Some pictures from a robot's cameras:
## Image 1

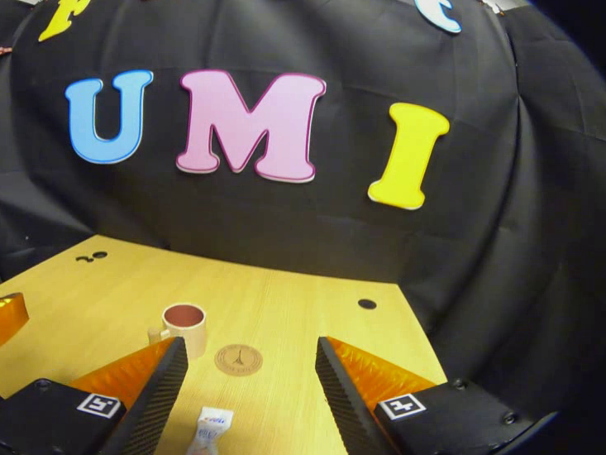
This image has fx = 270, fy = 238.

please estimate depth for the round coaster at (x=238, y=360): That's 41.5 cm.
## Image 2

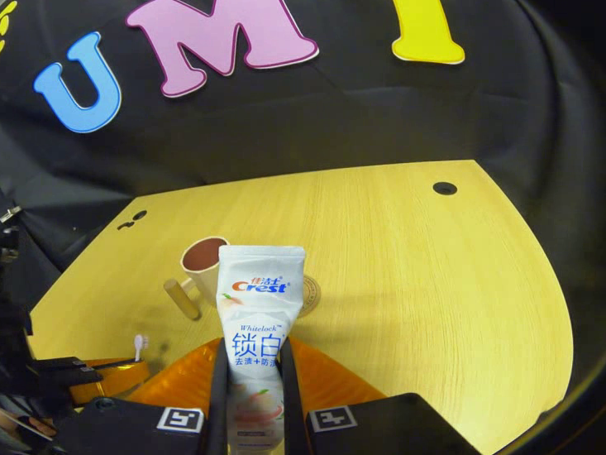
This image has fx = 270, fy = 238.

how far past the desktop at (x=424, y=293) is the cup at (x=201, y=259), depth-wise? The cup at (x=201, y=259) is 4.9 cm farther back.
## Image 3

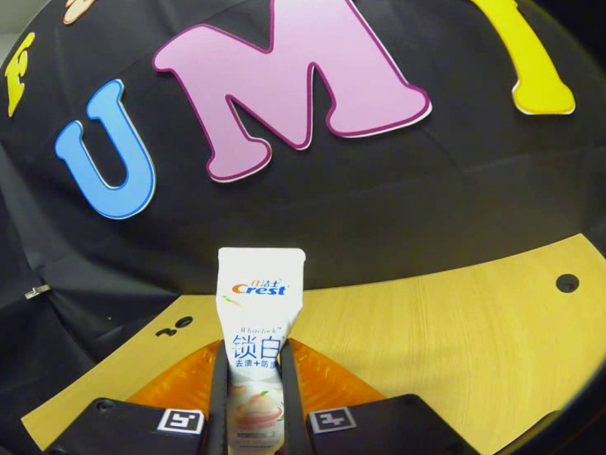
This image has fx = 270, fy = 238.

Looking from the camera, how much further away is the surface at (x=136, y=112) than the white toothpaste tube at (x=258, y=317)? The surface at (x=136, y=112) is farther by 24.1 cm.
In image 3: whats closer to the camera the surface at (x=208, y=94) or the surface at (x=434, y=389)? The surface at (x=434, y=389), it seems.
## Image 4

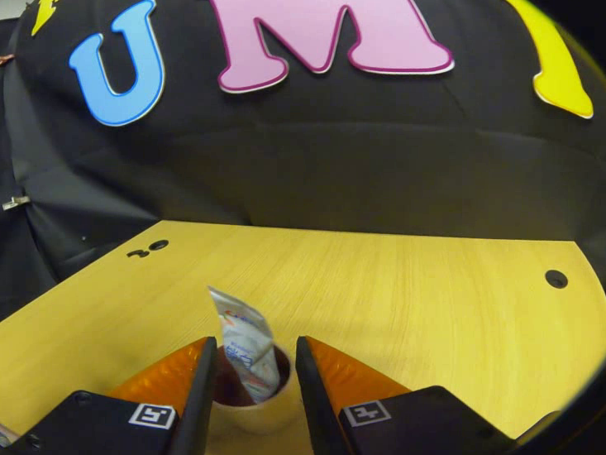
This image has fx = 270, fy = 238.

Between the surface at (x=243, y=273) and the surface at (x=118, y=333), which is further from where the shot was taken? The surface at (x=243, y=273), I'd say.
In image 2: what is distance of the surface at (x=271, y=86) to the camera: 49.2 cm.
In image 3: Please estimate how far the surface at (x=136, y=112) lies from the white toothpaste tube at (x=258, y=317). I'd say 46.6 cm.
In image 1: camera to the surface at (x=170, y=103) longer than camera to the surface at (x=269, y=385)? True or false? True
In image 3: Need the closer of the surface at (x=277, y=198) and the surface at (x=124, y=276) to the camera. The surface at (x=277, y=198), by the look of it.
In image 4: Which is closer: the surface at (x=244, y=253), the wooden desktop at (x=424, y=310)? The wooden desktop at (x=424, y=310).
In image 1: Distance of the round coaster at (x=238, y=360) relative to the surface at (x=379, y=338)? About 30.8 cm.
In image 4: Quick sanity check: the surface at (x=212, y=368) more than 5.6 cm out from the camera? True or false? True
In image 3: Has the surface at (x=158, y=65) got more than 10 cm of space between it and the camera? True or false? True
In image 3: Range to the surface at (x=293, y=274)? The camera is 14.2 cm from the surface at (x=293, y=274).
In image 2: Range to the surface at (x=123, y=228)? About 68.1 cm.
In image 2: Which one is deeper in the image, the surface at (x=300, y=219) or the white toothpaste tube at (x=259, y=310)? The surface at (x=300, y=219), it's more distant.
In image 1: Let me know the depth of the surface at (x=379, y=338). Roughly 53.3 cm.
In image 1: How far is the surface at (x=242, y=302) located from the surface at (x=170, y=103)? Straight line: 60.1 cm.
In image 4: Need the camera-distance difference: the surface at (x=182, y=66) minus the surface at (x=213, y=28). Roughly 5.3 cm farther from the camera.
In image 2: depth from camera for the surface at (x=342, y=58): 43.0 cm or so.
